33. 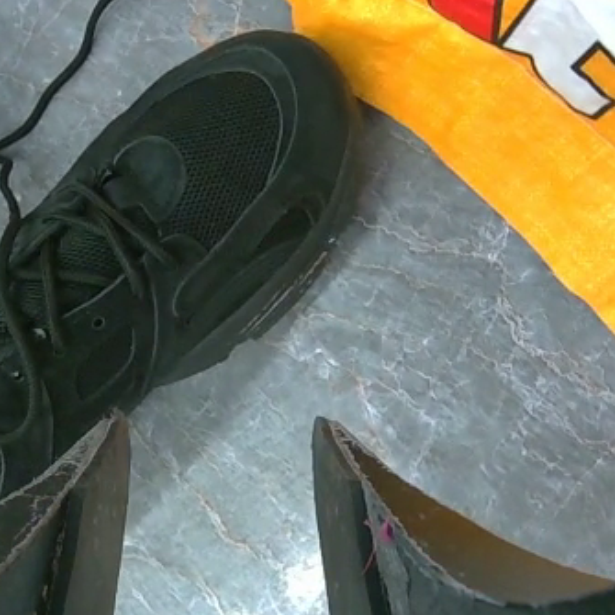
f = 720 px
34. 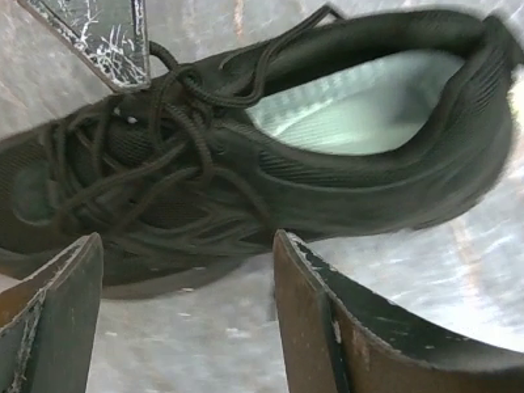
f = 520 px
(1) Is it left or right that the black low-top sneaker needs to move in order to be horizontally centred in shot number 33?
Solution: right
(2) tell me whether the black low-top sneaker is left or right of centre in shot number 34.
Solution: right
